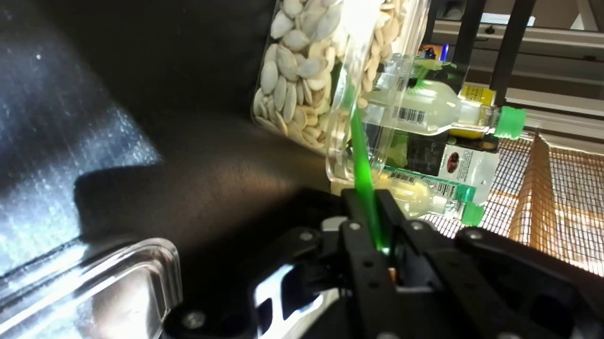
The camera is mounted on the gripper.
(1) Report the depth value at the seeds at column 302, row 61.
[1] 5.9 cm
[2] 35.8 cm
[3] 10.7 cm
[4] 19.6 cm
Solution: 4
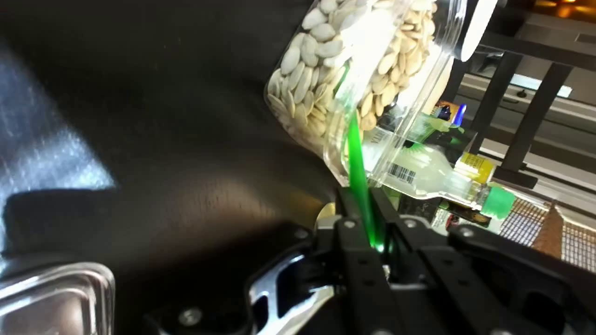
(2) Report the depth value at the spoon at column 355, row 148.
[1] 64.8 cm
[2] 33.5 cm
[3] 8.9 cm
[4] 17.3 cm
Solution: 4
